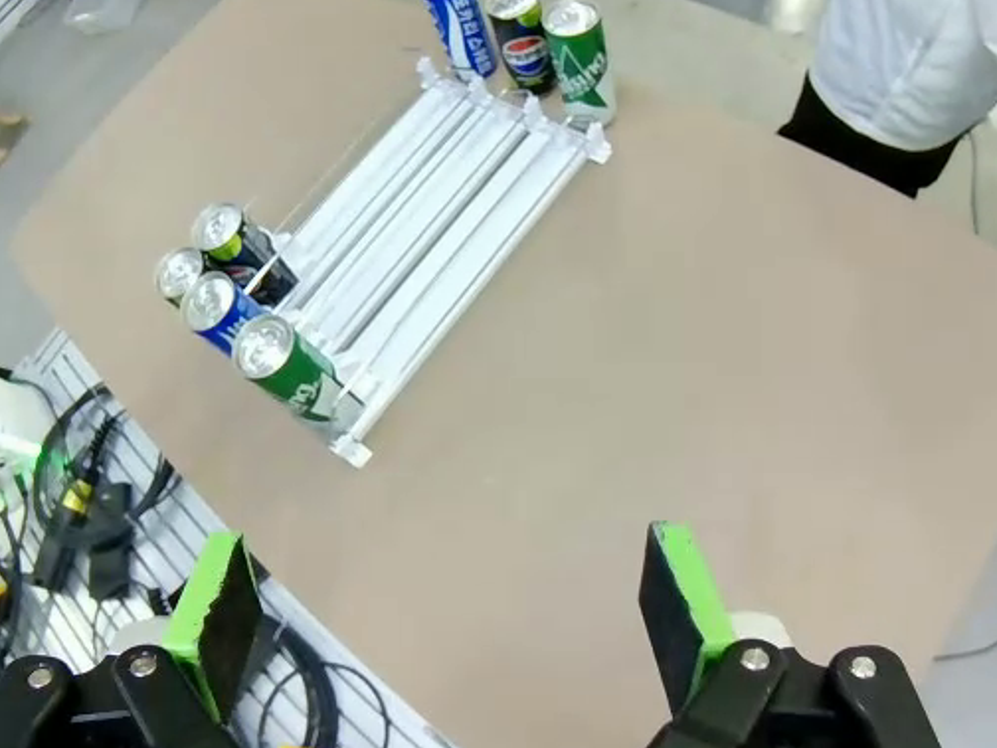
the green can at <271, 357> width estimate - 0.047m
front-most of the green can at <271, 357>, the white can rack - the green can
